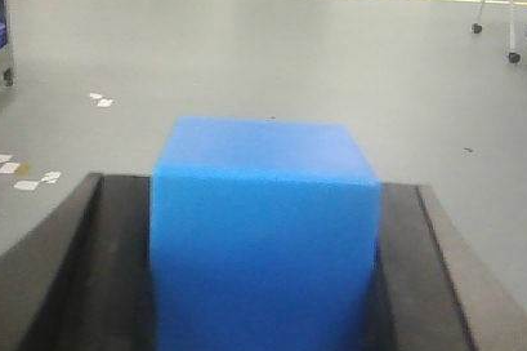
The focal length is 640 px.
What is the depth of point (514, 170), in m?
2.117
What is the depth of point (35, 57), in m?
2.880
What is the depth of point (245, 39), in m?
3.226
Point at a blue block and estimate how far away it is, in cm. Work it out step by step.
Location: (264, 205)
Edges: (150, 247), (374, 257)
Apparent span = sqrt((374 - 150)**2 + (257 - 247)**2) = 224 px
Real span ~ 3.3 cm
Distance from the camera = focal length * real span / apparent span = 640 * 3.3 / 224 = 9.4 cm
